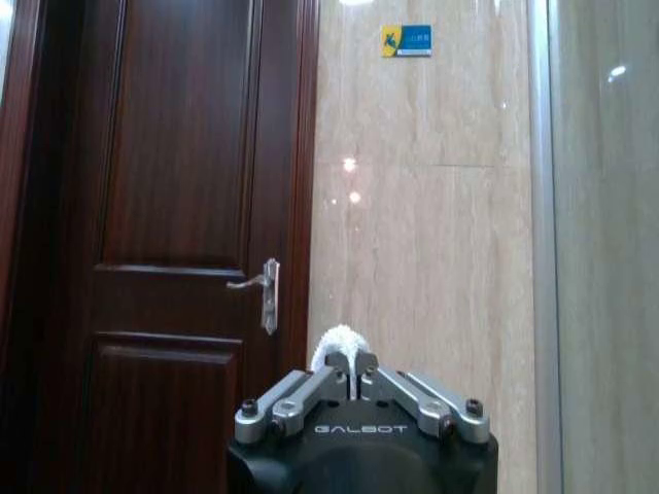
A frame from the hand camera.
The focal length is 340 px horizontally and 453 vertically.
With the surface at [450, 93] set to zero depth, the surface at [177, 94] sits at 19.1cm.
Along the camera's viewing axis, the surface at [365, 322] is 75.9cm out.
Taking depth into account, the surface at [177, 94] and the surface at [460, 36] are 79.0cm apart.
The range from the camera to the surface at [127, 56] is 100.0cm.
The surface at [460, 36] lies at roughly 79.7cm from the camera.
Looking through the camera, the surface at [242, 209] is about 92.2cm away.
